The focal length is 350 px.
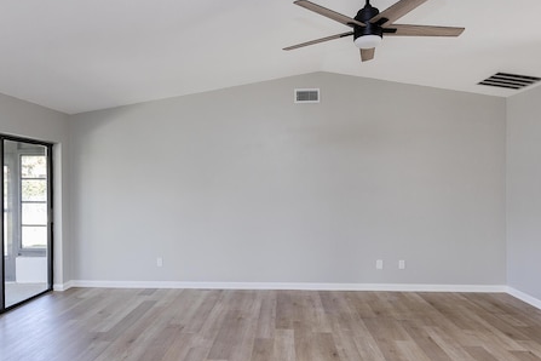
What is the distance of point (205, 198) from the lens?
4.99 metres

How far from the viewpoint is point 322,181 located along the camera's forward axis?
16.2 feet

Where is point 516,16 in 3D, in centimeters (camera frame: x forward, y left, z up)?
(294, -199, 133)

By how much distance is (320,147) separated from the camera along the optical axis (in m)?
4.97

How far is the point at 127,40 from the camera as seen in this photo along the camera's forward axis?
3120 mm

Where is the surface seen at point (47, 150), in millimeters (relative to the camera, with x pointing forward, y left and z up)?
(4785, 3090, 407)

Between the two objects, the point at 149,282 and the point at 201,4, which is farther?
the point at 149,282

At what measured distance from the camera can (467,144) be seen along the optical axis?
16.0ft

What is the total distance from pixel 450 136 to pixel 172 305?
429 centimetres

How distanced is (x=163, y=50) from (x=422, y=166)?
364 centimetres

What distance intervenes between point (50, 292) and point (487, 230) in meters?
6.04

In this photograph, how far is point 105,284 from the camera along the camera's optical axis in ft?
16.3

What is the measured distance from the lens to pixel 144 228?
196 inches

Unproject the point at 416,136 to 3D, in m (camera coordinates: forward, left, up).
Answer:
(4.93, -2.02, 0.61)

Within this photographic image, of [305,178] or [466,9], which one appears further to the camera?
[305,178]

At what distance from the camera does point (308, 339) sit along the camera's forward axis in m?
3.27

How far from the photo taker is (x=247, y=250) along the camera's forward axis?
497 cm

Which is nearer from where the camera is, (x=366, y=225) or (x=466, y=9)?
(x=466, y=9)

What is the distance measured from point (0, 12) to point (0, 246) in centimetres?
272

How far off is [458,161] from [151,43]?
13.6 ft

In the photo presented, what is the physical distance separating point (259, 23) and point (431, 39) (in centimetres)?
172
